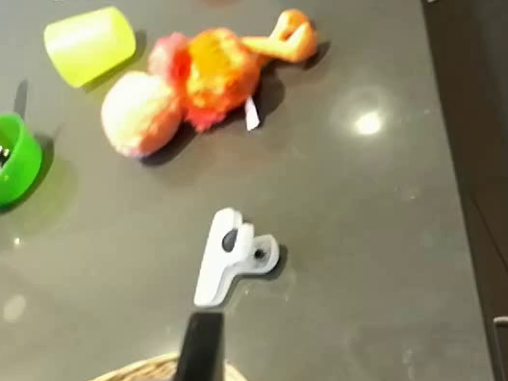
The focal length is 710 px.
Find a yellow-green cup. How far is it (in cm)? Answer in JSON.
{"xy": [88, 47], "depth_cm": 80.1}
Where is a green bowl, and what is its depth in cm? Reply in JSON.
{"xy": [31, 163], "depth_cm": 79.3}
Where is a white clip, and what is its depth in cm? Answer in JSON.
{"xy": [218, 254], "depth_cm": 59.1}
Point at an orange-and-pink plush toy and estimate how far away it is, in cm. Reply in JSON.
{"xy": [214, 76], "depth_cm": 64.6}
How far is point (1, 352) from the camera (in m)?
0.699
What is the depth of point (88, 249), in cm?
71.3
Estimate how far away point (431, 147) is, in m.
0.558
